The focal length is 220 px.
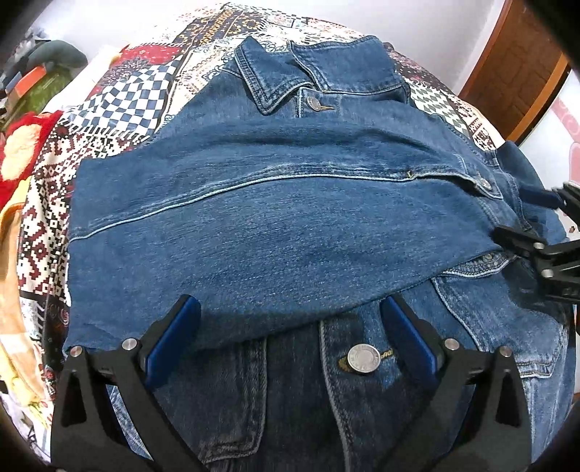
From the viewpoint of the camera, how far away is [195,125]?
6.86 inches

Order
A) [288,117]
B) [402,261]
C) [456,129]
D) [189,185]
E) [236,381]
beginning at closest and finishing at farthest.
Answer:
[236,381] < [402,261] < [189,185] < [288,117] < [456,129]

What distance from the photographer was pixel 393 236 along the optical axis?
0.131m

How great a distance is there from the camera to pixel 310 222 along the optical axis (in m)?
0.130

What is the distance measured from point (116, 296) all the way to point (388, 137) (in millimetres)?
253

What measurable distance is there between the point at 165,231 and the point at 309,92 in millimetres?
171

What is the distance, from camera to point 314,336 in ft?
0.329

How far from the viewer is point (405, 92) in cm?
19.6

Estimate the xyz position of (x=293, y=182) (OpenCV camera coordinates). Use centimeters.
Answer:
(0.2, -3.5, 14.7)

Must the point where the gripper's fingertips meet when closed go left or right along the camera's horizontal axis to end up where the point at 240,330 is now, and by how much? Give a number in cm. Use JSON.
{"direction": "left", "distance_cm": 2.6}

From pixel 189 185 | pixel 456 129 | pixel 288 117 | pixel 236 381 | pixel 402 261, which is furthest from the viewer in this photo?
pixel 456 129

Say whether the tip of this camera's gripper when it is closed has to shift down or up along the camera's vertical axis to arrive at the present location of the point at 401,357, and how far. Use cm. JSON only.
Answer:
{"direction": "down", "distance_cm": 1.8}

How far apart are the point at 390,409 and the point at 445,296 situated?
0.258ft

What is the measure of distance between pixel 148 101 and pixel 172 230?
0.217m

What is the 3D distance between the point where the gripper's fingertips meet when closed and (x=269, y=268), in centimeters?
2.2

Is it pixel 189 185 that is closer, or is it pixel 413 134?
pixel 189 185

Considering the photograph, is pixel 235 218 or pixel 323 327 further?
pixel 235 218

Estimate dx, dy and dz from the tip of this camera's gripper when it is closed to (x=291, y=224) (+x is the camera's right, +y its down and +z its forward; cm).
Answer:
(0.1, -4.0, 0.1)

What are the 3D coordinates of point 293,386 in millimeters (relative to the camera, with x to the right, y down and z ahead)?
(1, 73, 88)

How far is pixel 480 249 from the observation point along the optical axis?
12.2cm

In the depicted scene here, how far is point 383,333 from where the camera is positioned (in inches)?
3.74

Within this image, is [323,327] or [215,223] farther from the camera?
[215,223]

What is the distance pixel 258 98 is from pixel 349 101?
0.089 meters

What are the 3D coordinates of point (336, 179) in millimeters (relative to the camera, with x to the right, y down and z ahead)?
(32, -38, 150)

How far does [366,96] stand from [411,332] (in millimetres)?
219

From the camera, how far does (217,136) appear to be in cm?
16.7

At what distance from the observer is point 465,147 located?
0.671 feet
